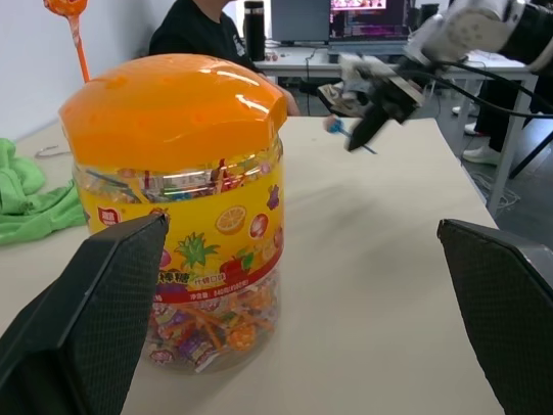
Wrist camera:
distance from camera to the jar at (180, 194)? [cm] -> 21.5
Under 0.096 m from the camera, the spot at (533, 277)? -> Yes
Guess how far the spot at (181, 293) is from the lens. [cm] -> 25.0
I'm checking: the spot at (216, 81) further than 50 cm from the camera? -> No
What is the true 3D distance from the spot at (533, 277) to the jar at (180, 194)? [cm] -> 17.6
